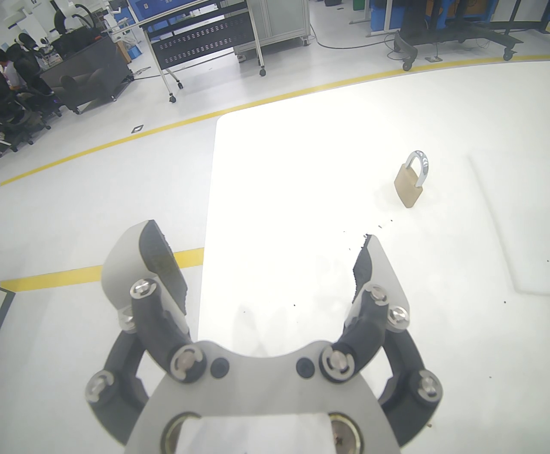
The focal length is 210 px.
how far away is point (x=120, y=403) from the camera in this shot
[inches] Answer: 2.5in
Tell me the distance between the camera and the white table @ (x=279, y=172). [inches] Answer: 12.7in
Is point (x=79, y=71) nearer the camera than point (x=69, y=272), or is it the reverse? Answer: point (x=69, y=272)
How far apart are the white table @ (x=279, y=172) and point (x=120, y=403) in real space, point to point in inches? Answer: 12.0in
Which would the camera see as farther away: point (x=440, y=16) or point (x=422, y=176)? Answer: point (x=440, y=16)
